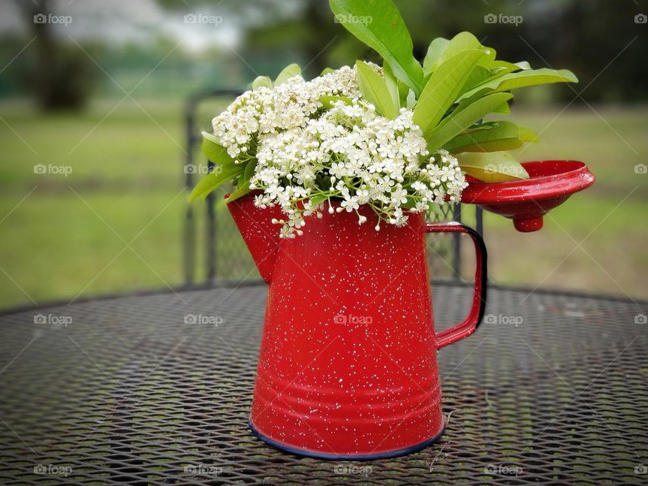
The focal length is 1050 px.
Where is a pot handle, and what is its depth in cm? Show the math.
Position in the image: (478, 286)
Edges: (466, 227), (466, 336)
Size in pixels = 336 - 227 = 109 px
Actual size ≈ 8.9 cm
Depth = focal length × actual size / size in pixels = 1050 × 8.9 / 109 = 85.7 cm
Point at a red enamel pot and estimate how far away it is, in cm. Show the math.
Position in the image: (350, 333)
Edges: (339, 213), (361, 459)
Size in pixels = √((361 - 339)² + (459 - 213)²) = 247 px
Actual size ≈ 18.9 cm
Depth = focal length × actual size / size in pixels = 1050 × 18.9 / 247 = 80.3 cm
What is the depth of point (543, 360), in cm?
106.2
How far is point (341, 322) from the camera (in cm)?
79.1
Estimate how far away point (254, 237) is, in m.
0.845
